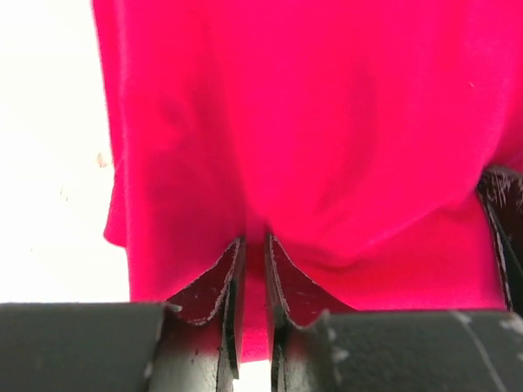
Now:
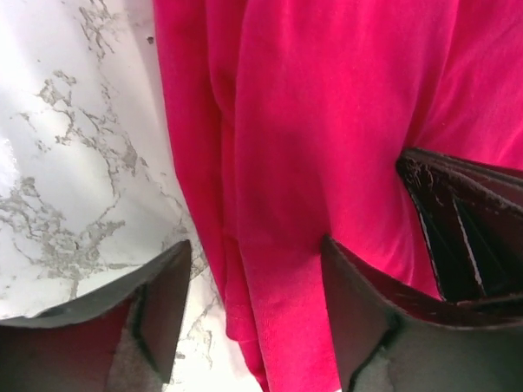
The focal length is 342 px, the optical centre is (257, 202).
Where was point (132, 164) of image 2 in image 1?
out of view
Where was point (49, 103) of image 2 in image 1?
out of view
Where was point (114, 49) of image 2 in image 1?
out of view
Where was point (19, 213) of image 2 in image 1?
out of view
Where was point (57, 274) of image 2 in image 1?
out of view
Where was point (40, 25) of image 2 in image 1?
out of view
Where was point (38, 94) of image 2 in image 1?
out of view
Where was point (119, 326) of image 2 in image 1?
on the gripper
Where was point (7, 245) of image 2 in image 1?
out of view
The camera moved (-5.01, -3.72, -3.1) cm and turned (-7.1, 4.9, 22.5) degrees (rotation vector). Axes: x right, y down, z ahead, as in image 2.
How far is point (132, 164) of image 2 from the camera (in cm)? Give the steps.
In image 1: out of view, so can't triangulate
Estimated depth: about 12.9 cm
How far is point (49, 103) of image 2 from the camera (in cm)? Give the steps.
In image 1: out of view, so can't triangulate
Estimated depth: about 11.1 cm
